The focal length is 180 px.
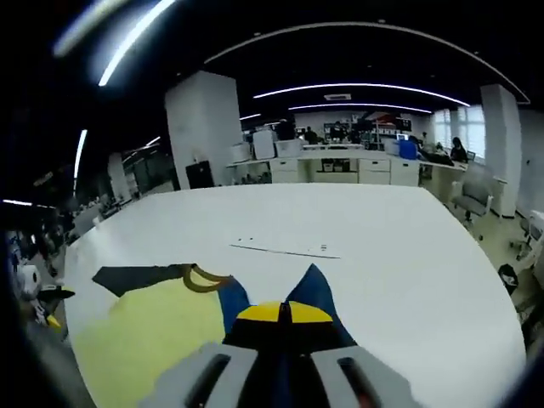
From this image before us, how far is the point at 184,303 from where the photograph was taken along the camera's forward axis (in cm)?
27.0

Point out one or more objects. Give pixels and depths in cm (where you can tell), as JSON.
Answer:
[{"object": "blue sleeve", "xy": [313, 287]}, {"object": "collar", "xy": [204, 279], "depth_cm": 34.5}, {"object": "template", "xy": [284, 251], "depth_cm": 42.1}, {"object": "white pillar", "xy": [202, 127], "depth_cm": 242.2}]

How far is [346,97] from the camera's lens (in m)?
4.796

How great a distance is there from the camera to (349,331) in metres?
0.204

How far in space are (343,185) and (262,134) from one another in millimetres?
1813

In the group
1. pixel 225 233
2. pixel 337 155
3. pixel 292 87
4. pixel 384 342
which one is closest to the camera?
pixel 384 342

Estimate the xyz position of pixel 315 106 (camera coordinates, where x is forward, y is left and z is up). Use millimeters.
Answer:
(5210, -1186, 3787)

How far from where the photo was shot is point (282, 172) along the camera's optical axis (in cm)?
228.6

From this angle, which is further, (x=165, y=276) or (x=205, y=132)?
(x=205, y=132)

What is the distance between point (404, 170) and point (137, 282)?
2421 millimetres

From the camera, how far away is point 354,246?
0.393m

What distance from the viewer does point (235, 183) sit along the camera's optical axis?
290.7 centimetres

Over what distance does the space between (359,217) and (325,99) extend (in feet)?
20.231

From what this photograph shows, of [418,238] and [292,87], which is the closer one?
[418,238]

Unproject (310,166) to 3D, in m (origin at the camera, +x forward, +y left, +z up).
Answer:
(2.738, -0.470, 0.813)

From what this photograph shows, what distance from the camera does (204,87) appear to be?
7.293 ft

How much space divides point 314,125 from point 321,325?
6306 mm

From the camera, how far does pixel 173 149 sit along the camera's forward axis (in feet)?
9.029
